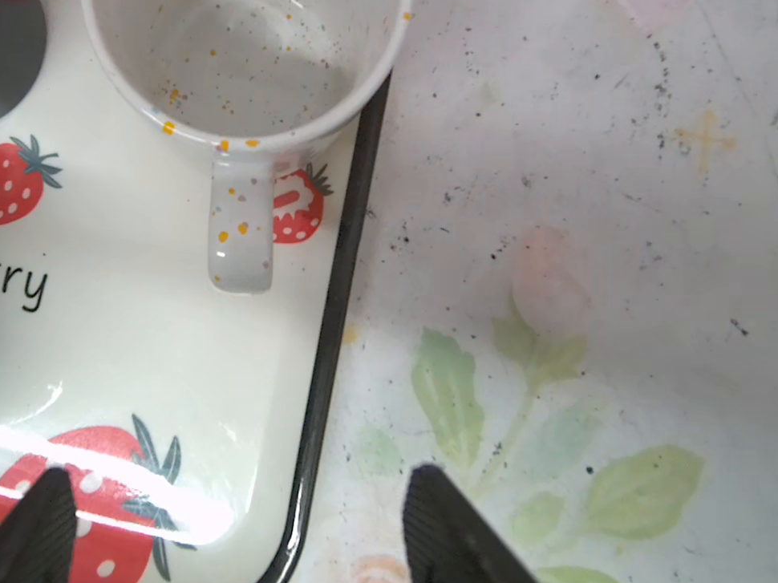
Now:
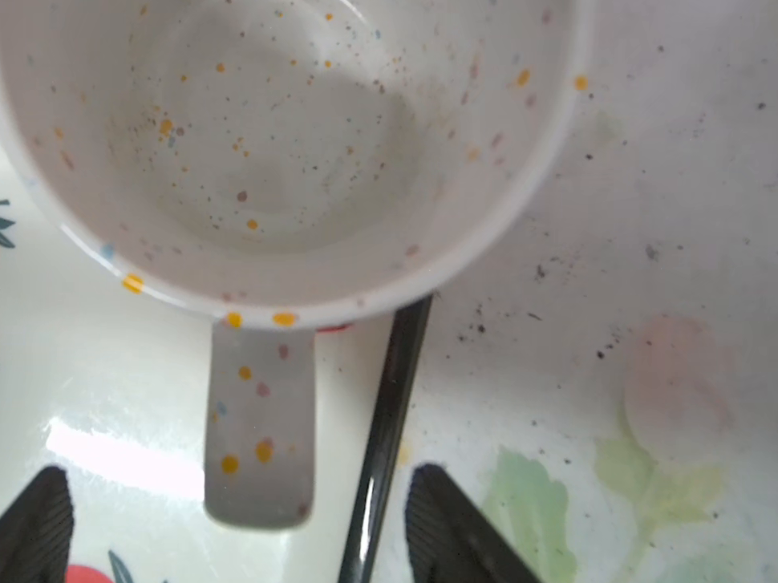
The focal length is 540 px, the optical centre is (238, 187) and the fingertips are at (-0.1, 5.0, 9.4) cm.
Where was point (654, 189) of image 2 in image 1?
[525, 136]
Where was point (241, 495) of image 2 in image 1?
[230, 258]
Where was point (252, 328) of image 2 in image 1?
[234, 151]
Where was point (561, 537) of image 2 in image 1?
[471, 394]
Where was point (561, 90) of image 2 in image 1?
[397, 21]
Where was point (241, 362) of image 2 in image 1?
[229, 186]
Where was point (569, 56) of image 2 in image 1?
[400, 3]
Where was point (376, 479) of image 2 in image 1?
[329, 342]
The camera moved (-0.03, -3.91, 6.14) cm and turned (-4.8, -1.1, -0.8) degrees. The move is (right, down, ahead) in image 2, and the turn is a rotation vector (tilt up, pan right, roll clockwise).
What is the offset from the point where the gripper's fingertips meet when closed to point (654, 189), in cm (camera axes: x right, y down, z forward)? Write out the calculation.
Same point in image 1: (525, 136)
Lens distortion: small
Without the rotation = (525, 136) rotated by (4.8, 1.1, 0.8) degrees = (543, 93)
Shift in x = 543 − 654 = -111 px
Pixels from centre = 543 − 238 = 305 px
Depth = (focal length × move right − pixels from centre × move ahead) ÷ shift = (540 × (-0.03) − 305 × 6.14) ÷ (-111) = (-16.2 − 1872.7) ÷ (-111) = -1888.9 ÷ (-111) = 17.0 cm
Right of the camera = (x − centre x) × depth ÷ focal length = (654 − 238) × 17.0 ÷ 540 = 13.1 cm
Down from the camera = (y − centre y) × depth ÷ focal length = (189 − 187) × 17.0 ÷ 540 = 0.1 cm
From the fingertips = (right, down, depth) − fingertips = (13.1, 0.1, 17.0) − (-0.1, 5.0, 9.4) = (13.2, -4.9, 7.6) cm
Would closing now pinch that exact spot? no
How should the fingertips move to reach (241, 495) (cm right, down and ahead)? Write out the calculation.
Same point in image 1: (230, 258)
Lens distortion: small
Without the rotation = (230, 258) rotated by (4.8, 1.1, 0.8) degrees = (240, 212)
Shift in y = 212 − 495 = -283 px
Pixels from centre = 212 − 187 = 25 px
Depth = (focal length × move down − pixels from centre × move ahead) ÷ shift = (540 × (-3.91) − 25 × 6.14) ÷ (-283) = (-2111.4 − 153.5) ÷ (-283) = -2264.9 ÷ (-283) = 8.0 cm
Right of the camera ≈ 0.1 cm
Down from the camera ≈ 4.2 cm
From the fingertips = (right, down, depth) − fingertips = (0.1, 4.2, 8.0) − (-0.1, 5.0, 9.4) = (0.2, -0.8, -1.4) cm
Would closing now pinch that exact spot? maybe
